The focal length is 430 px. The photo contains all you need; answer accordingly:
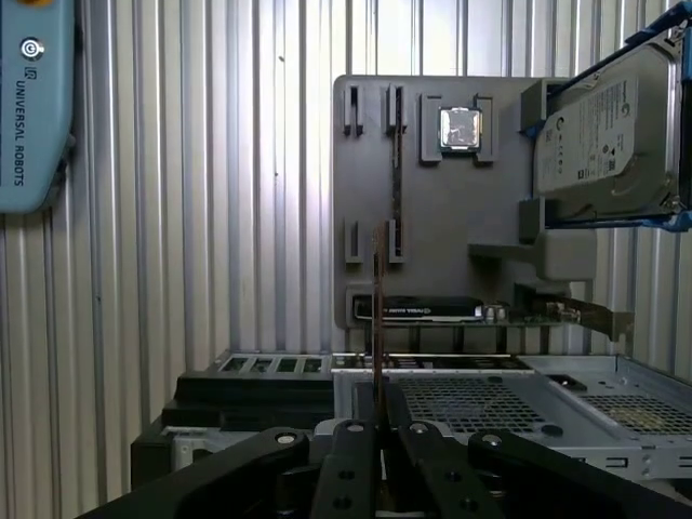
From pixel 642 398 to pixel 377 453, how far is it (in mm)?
299

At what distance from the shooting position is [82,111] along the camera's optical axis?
0.359 metres

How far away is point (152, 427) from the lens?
217mm

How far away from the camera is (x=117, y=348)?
37.0 centimetres

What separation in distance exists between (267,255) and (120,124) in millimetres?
167

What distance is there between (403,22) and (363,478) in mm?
376

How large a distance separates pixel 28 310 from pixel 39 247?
5.7 centimetres

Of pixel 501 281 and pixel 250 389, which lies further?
pixel 501 281

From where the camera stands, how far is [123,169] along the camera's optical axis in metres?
0.362

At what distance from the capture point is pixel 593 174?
0.285m

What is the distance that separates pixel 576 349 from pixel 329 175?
27.2 centimetres

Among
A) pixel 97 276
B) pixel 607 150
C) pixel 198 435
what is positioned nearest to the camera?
pixel 198 435

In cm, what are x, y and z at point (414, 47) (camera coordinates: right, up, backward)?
(5.8, 18.7, -36.6)

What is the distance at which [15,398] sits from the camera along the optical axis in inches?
14.62

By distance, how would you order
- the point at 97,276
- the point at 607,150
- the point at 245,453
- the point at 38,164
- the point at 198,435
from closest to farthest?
the point at 245,453, the point at 198,435, the point at 607,150, the point at 38,164, the point at 97,276

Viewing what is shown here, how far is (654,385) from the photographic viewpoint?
32.9cm

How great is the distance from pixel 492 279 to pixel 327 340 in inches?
6.05

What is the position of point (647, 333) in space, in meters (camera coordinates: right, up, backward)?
(0.275, -0.063, -0.387)

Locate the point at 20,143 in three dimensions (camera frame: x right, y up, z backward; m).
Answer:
(-0.250, 0.093, -0.323)

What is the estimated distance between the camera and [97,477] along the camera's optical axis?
14.81 inches

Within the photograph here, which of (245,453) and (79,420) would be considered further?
(79,420)

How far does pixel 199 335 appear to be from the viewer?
0.372 m

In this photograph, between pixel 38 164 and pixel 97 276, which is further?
pixel 97 276
